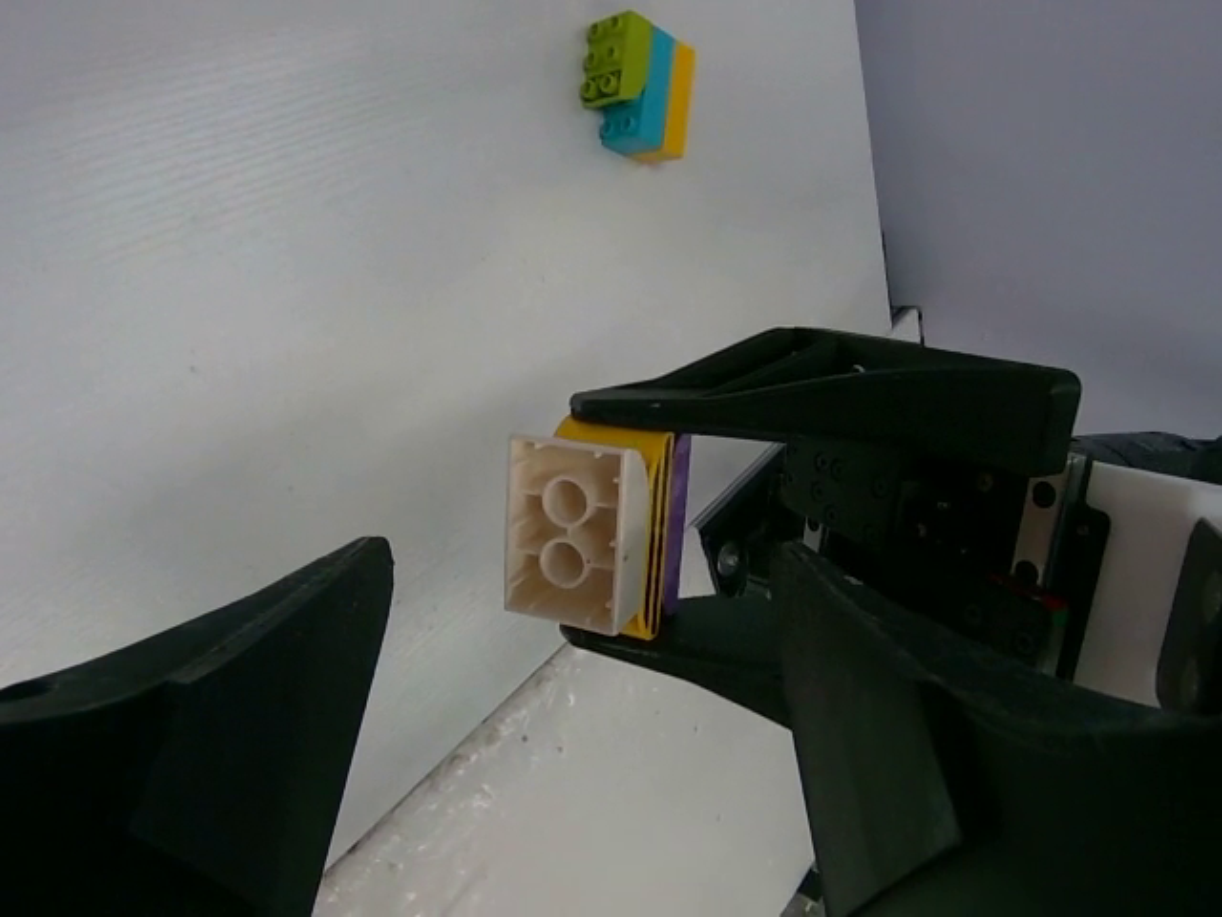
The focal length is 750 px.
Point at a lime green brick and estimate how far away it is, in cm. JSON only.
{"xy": [617, 42], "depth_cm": 40.7}
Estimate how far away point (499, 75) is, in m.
0.386
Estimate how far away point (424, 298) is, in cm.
37.8
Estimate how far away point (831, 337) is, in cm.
21.6
